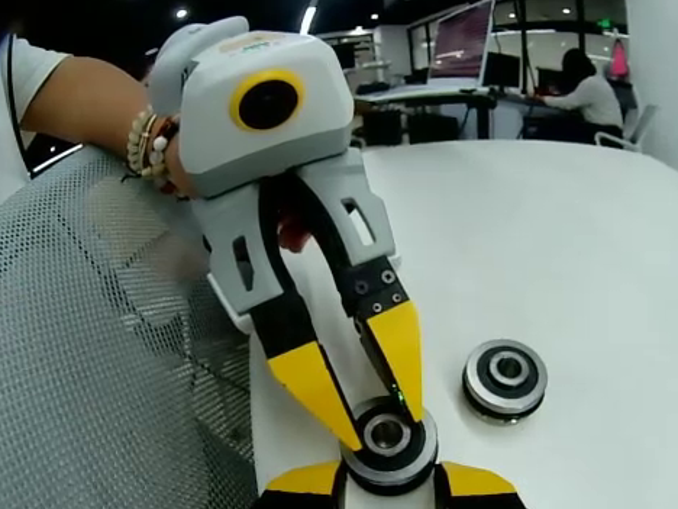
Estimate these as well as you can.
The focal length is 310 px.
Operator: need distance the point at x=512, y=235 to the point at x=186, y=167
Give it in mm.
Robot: 255 mm
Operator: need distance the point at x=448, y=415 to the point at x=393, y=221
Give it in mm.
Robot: 205 mm
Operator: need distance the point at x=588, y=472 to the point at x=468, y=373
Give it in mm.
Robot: 81 mm
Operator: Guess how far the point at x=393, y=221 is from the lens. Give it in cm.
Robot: 29.7 cm
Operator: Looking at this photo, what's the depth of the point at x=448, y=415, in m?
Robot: 0.124 m
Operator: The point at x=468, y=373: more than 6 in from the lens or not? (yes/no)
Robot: no
